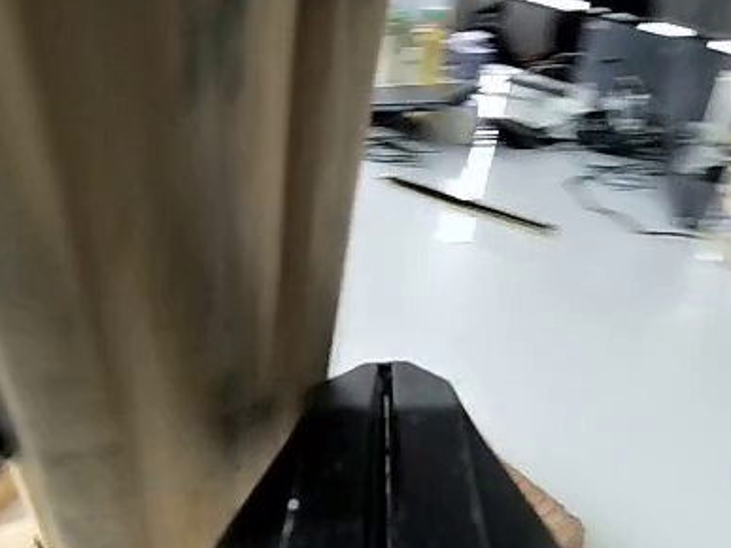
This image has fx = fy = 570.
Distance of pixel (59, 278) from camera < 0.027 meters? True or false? false
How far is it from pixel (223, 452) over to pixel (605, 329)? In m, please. 0.482 meters
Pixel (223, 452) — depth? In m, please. 0.087 meters
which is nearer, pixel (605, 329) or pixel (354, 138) pixel (354, 138)
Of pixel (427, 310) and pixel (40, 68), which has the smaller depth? pixel (40, 68)
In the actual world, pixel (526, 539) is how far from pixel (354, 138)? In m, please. 0.056 meters
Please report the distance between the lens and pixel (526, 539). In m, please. 0.062 meters
